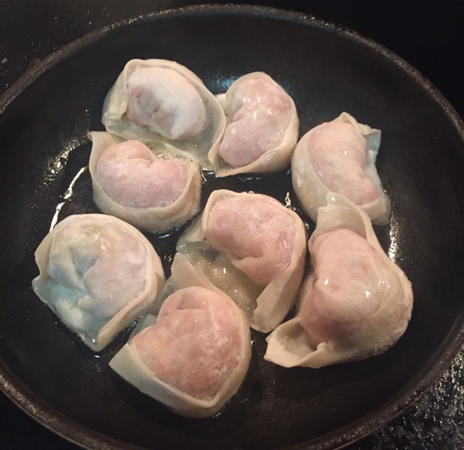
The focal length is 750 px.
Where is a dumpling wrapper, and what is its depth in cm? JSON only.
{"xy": [344, 295], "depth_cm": 29.3}
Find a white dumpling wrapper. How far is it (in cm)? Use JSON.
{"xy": [370, 329], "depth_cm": 29.7}
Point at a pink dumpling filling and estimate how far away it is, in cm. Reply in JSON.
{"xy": [192, 342], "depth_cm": 29.2}
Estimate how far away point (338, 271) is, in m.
0.297
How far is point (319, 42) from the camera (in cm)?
36.4
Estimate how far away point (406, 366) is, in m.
0.300
